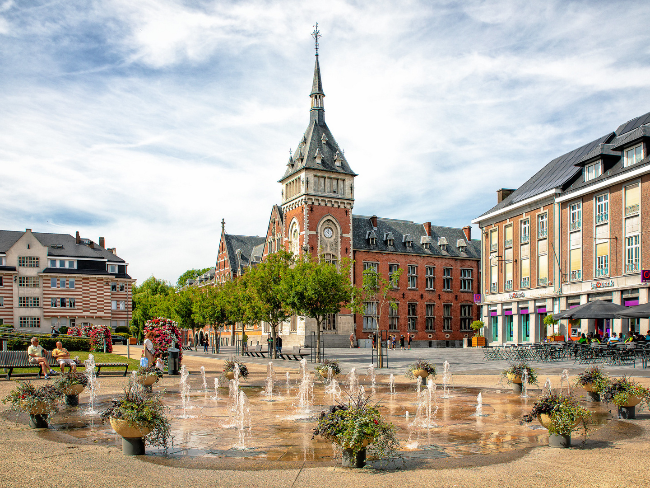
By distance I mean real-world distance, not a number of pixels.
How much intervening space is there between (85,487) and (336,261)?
182 feet

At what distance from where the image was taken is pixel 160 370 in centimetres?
2073

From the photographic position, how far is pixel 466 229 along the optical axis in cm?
7752

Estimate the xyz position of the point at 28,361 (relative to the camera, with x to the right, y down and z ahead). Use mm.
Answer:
(-10862, 4308, 21634)

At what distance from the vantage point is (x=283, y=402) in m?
16.1

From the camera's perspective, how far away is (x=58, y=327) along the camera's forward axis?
7386cm

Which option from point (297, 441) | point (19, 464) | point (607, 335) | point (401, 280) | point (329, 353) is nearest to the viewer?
point (19, 464)

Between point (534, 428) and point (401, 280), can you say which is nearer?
point (534, 428)

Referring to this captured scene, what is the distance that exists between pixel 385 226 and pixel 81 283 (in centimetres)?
4046

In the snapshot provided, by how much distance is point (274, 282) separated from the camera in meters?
42.5

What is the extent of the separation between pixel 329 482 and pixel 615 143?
42185 millimetres

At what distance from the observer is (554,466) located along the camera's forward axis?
8.26 metres

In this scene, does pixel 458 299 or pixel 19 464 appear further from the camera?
pixel 458 299

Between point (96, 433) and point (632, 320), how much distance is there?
3588 cm

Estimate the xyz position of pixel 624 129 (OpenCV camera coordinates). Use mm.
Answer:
(23542, -8941, 45276)

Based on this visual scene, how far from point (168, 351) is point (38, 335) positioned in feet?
72.8

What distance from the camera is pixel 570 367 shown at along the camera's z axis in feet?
84.3

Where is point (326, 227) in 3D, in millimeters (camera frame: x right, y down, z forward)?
(134, -1857, 64265)

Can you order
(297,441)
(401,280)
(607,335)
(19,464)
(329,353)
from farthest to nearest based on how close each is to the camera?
(401,280)
(329,353)
(607,335)
(297,441)
(19,464)

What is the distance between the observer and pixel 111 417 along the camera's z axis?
9087 mm

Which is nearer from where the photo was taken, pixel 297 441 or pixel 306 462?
pixel 306 462

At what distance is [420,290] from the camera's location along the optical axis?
229 ft

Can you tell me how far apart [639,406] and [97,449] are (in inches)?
463
